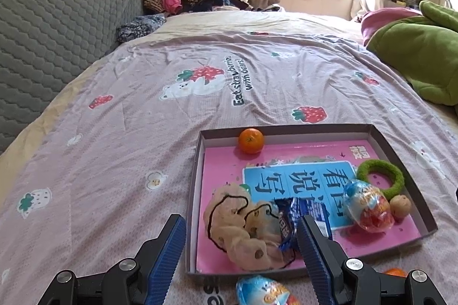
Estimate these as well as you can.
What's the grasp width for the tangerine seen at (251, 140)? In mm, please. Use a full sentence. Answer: A gripper closing on the tangerine seen at (251, 140) needs an opening of about 39 mm.
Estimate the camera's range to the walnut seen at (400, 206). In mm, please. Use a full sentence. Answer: The estimated depth of the walnut seen at (400, 206) from the camera is 239 mm.
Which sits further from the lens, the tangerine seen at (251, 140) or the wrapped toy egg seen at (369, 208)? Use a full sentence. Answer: As for the wrapped toy egg seen at (369, 208) and the tangerine seen at (251, 140), the farther away is the tangerine.
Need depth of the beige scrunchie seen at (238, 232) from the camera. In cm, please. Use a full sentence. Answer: Seen from the camera, the beige scrunchie seen at (238, 232) lies at a depth of 19.9 cm.
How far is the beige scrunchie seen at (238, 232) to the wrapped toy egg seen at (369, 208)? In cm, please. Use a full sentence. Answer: The vector from the beige scrunchie seen at (238, 232) to the wrapped toy egg seen at (369, 208) has a length of 14.5 cm.
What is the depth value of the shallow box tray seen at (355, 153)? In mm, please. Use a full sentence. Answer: The distance between the lens and the shallow box tray seen at (355, 153) is 348 mm.
